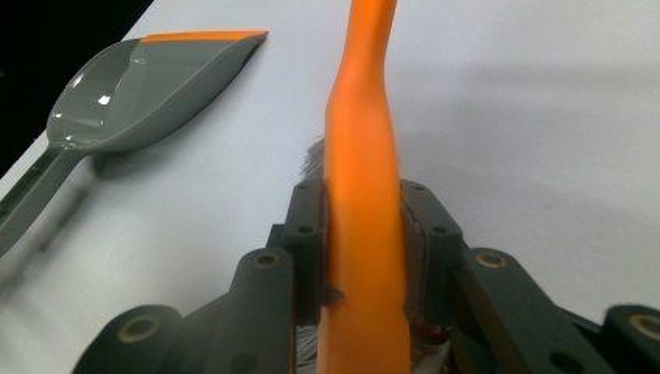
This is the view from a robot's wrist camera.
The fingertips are 4.1 centimeters off the table.
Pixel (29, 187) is 3.5 centimeters above the table.
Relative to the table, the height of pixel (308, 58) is 0.0 centimeters.
